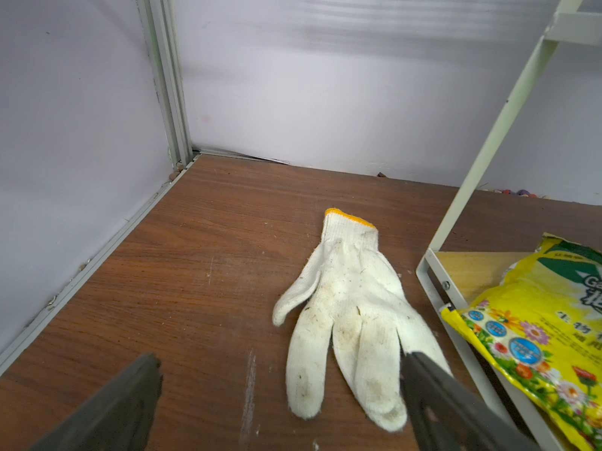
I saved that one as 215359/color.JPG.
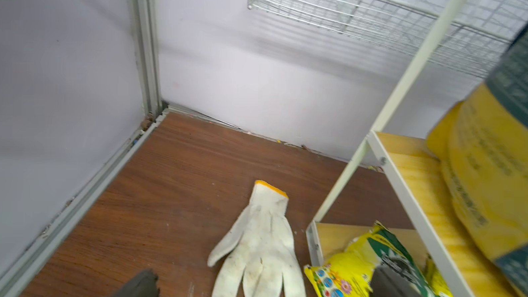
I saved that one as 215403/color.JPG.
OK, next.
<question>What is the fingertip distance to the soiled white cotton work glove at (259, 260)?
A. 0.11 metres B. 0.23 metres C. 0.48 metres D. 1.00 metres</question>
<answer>B.</answer>
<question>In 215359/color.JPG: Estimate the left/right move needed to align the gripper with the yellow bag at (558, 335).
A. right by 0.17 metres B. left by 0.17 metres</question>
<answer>A.</answer>
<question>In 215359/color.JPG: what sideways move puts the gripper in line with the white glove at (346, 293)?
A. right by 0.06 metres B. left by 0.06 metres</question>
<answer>A.</answer>
